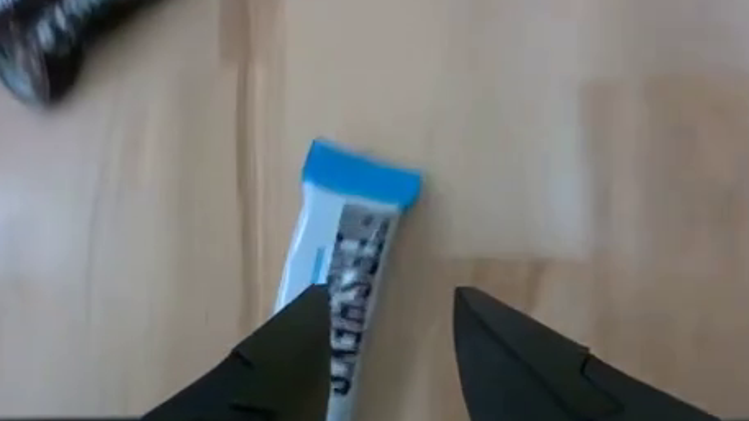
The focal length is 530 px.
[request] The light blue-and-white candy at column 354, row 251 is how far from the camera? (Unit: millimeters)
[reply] Around 149 mm.
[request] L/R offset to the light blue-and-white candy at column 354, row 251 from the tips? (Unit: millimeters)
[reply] Left: 8 mm.
